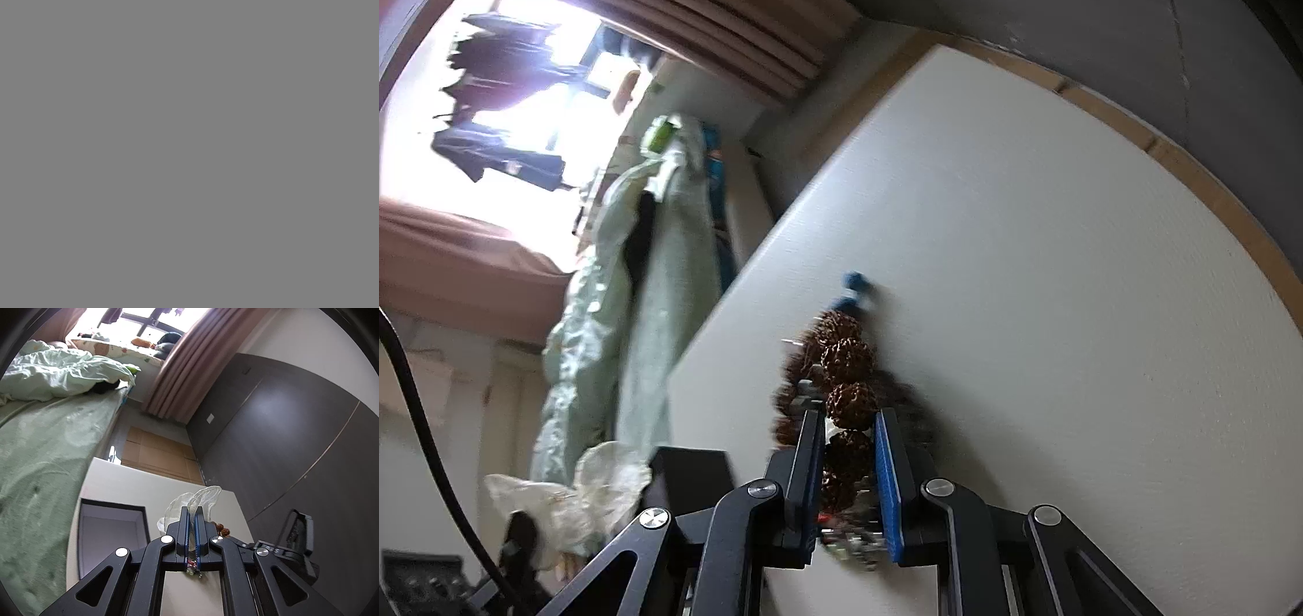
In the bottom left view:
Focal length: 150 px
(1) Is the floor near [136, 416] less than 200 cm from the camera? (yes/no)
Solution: yes
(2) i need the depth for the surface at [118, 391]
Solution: Approximately 60.1 cm.
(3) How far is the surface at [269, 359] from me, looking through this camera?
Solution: About 79.2 cm.
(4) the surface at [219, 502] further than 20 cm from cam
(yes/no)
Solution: yes
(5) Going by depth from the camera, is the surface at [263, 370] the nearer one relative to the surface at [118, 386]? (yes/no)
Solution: no
